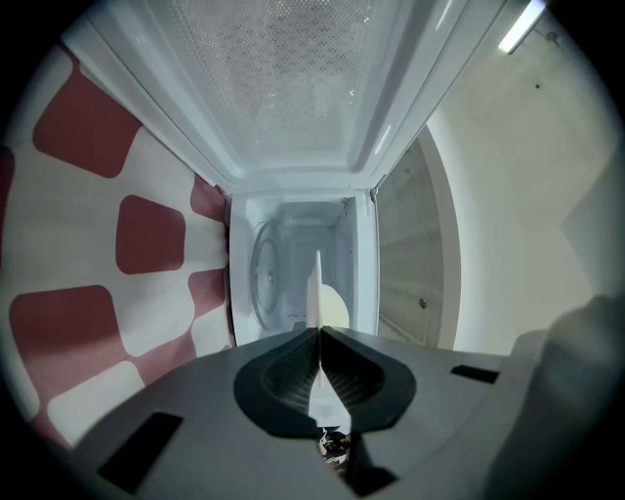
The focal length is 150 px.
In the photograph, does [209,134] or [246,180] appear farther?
[246,180]

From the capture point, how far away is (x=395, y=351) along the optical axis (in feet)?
0.202

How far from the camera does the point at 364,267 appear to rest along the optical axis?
0.219m

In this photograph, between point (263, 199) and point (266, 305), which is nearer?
point (263, 199)

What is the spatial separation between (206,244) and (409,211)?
3.654 metres

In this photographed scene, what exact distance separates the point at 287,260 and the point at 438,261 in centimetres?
290.3

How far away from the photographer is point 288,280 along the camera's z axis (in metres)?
0.462

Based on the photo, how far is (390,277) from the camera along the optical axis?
3778mm

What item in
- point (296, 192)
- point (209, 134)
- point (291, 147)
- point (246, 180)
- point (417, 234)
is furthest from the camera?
point (417, 234)

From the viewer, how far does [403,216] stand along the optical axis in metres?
3.115

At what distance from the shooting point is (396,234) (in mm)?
3437

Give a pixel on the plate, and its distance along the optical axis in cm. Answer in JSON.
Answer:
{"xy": [318, 287], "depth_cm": 11.8}

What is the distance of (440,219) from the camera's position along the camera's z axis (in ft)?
3.693

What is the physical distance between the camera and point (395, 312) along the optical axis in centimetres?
344.1

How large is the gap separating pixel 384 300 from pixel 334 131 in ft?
15.386

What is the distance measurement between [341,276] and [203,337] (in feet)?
1.149

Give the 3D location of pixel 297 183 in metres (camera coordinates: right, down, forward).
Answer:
(-0.024, -0.098, 0.194)

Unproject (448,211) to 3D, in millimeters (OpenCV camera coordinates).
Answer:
(1210, -374, 1030)
